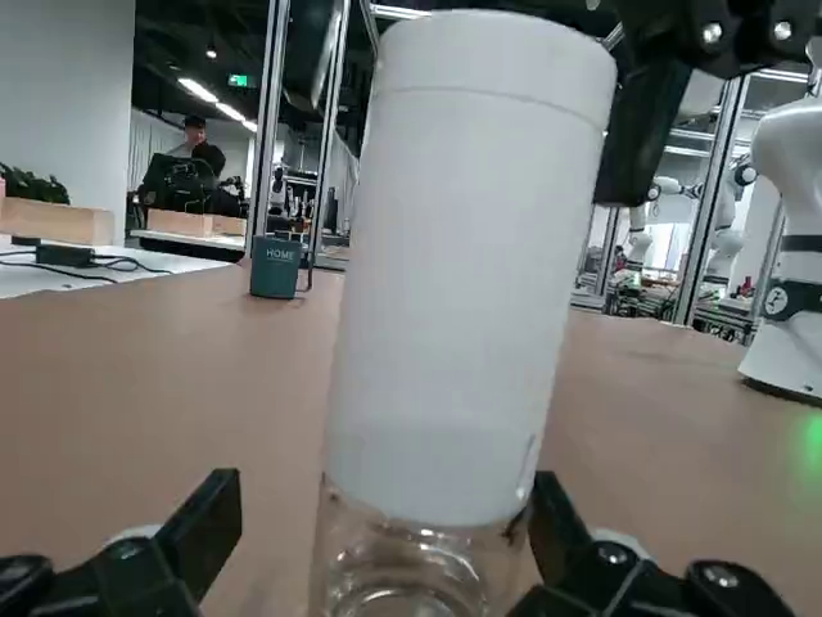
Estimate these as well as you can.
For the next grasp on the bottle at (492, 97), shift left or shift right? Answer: Pretty sure it's right.
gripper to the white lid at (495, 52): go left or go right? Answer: Right.
